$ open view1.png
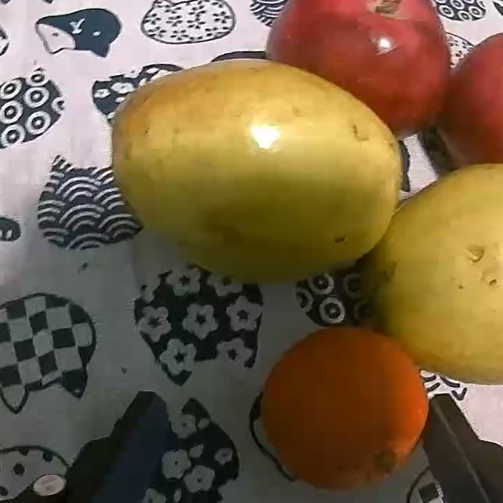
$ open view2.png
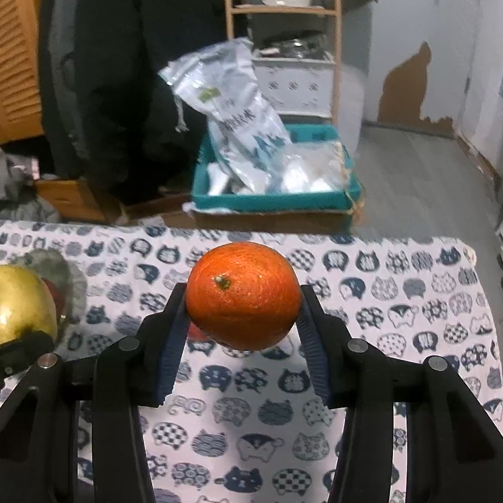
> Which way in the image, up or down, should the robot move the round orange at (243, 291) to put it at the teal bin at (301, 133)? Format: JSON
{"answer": "up"}
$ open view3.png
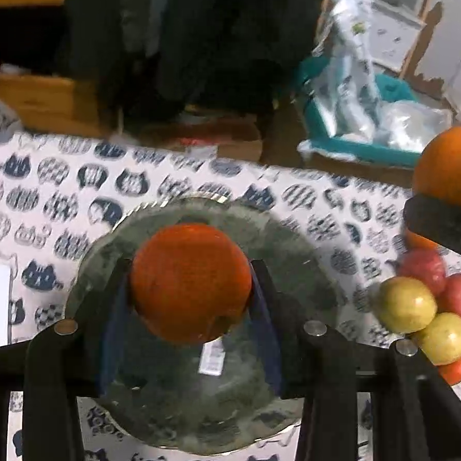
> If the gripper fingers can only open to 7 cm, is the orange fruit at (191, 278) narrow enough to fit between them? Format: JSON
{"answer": true}
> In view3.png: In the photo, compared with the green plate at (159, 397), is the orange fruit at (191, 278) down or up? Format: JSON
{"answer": "up"}
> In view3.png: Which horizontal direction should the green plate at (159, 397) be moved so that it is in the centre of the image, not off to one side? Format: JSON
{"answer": "right"}
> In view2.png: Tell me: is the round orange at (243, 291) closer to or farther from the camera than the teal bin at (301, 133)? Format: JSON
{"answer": "closer"}
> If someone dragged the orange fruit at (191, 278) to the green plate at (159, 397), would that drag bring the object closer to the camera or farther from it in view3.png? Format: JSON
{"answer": "farther"}
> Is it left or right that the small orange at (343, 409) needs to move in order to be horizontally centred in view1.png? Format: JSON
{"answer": "left"}
